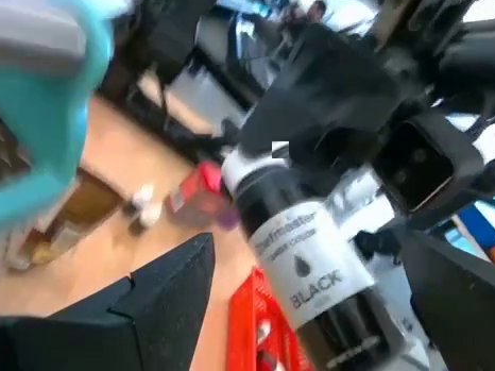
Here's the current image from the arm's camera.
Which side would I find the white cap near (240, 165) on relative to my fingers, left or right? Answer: Left
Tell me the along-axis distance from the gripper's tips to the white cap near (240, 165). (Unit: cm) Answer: Approximately 4.6 cm
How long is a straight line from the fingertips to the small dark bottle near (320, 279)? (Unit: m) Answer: Approximately 0.016 m
